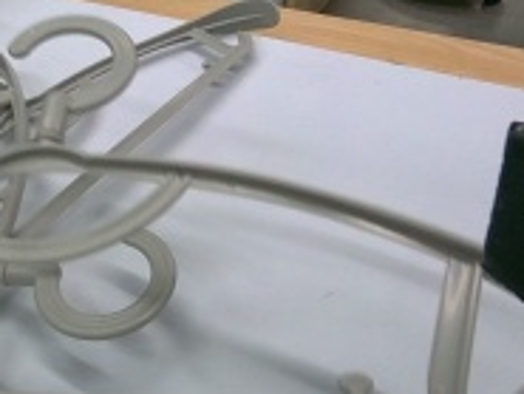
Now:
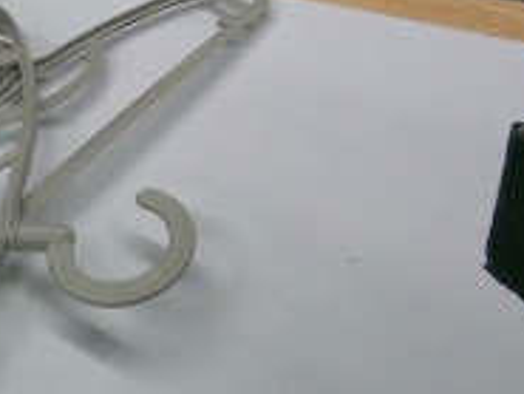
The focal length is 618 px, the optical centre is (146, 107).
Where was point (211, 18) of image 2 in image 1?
[196, 60]
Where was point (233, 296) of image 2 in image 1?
[212, 328]
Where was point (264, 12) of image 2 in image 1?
[248, 55]
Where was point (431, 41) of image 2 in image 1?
[407, 82]
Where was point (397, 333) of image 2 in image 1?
[369, 364]
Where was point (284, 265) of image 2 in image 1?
[262, 298]
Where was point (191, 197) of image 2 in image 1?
[174, 232]
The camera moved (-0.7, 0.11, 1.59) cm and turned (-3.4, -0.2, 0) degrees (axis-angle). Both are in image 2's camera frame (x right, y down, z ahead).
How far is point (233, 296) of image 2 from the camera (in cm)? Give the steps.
Match in image 1: (212, 328)
Lens distortion: small
With the camera's turn undone = (212, 328) rotated by (3.4, 0.2, 0) degrees = (213, 288)
Parallax in x = 213 - 233 = -20 px
Pixels from centre = 213 - 146 = 67 px
Depth = (focal length · move right - pixels from centre · move ahead) / parallax = (618 · (-0.7) - 67 · 1.59) / (-20) = (-432.6 - 106.53) / (-20) = -539.13 / (-20) = 27.0 cm
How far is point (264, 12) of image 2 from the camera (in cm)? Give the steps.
Match in image 1: (248, 55)
Lens distortion: small
With the camera's turn undone = (248, 55) rotated by (3.4, 0.2, 0) degrees = (251, 18)
Parallax in x = 251 - 264 = -13 px
Pixels from centre = 251 - 146 = 105 px
Depth = (focal length · move right - pixels from centre · move ahead) / parallax = (618 · (-0.7) - 105 · 1.59) / (-13) = (-432.6 - 166.95) / (-13) = -599.55 / (-13) = 46.1 cm
